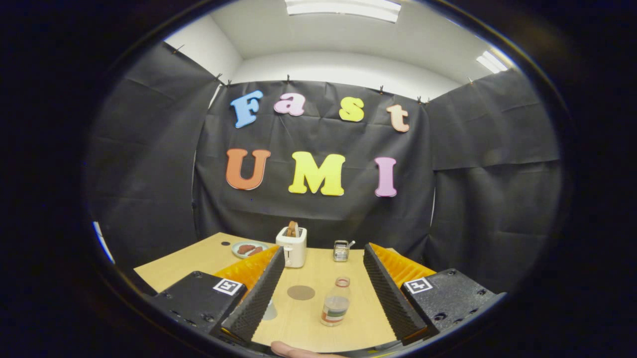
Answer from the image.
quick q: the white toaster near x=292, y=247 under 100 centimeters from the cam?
Yes
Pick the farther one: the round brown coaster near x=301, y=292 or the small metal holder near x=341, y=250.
The small metal holder
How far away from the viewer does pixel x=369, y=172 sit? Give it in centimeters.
104.6 centimeters
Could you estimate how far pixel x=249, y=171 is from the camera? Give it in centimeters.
100.9 centimeters
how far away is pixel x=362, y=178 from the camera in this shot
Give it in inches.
40.9 inches
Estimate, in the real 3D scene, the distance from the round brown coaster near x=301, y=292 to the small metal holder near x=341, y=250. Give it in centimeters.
33.3 centimeters
